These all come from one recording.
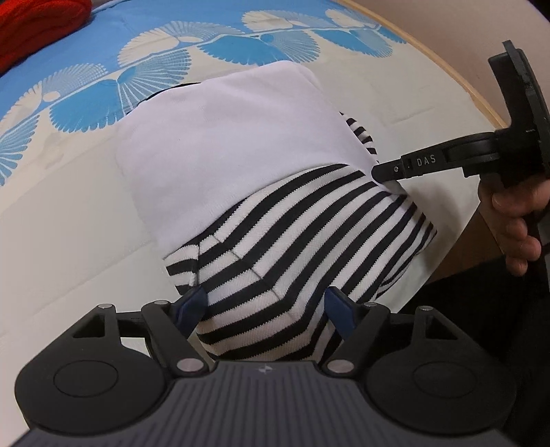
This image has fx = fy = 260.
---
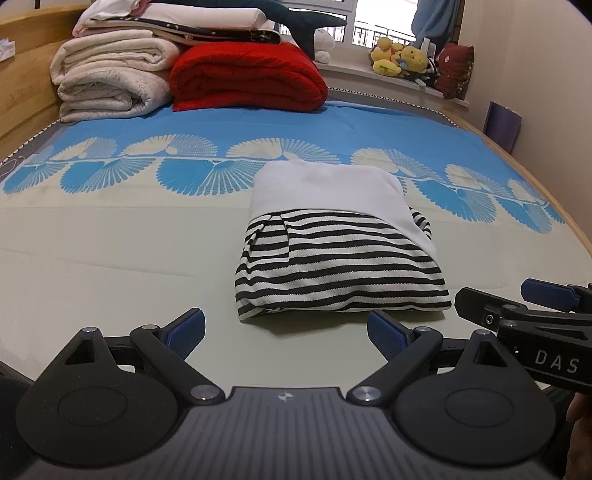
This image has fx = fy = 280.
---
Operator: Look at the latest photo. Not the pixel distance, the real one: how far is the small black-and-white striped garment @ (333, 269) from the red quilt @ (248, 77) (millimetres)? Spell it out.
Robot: eight hundred sixty-two millimetres
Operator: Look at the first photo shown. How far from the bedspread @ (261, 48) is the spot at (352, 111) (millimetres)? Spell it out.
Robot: two hundred twenty-seven millimetres
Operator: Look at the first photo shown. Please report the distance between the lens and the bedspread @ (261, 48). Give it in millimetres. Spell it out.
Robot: four hundred eleven millimetres
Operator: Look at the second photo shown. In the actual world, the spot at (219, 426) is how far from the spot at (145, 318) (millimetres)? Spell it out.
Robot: three hundred seventeen millimetres
